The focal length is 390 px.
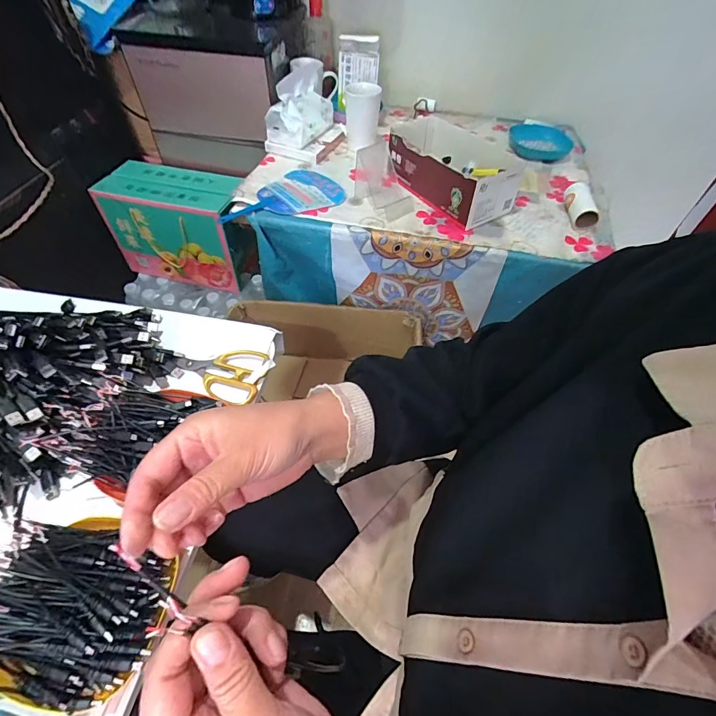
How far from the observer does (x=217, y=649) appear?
0.18 m

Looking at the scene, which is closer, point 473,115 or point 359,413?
point 359,413

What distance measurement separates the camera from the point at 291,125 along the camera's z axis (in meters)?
0.82

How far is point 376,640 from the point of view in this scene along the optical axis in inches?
15.07

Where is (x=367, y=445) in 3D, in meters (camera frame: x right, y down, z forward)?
(0.008, 0.074, 0.323)

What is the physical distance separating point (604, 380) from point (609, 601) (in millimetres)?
116

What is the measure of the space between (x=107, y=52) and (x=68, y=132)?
7.70 inches

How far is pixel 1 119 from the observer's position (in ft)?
2.23

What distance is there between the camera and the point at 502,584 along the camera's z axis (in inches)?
9.33

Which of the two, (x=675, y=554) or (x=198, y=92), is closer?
(x=675, y=554)

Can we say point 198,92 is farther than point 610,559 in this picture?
Yes

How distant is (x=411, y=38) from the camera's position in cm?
76.2

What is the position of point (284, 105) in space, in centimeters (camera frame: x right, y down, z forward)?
(-15.0, -51.9, 79.4)

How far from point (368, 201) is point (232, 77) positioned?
37.8cm

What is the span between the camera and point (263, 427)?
0.845ft

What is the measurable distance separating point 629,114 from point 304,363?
1121 mm

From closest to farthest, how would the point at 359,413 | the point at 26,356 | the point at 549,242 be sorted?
1. the point at 359,413
2. the point at 26,356
3. the point at 549,242

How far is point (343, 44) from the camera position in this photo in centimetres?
88.2

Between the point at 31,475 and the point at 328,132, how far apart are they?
0.85m

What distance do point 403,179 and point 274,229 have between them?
292 mm

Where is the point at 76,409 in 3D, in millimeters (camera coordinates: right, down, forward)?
(-308, 56, 422)

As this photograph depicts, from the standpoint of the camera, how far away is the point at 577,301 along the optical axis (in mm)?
270

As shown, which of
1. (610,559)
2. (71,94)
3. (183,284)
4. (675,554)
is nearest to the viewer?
(675,554)
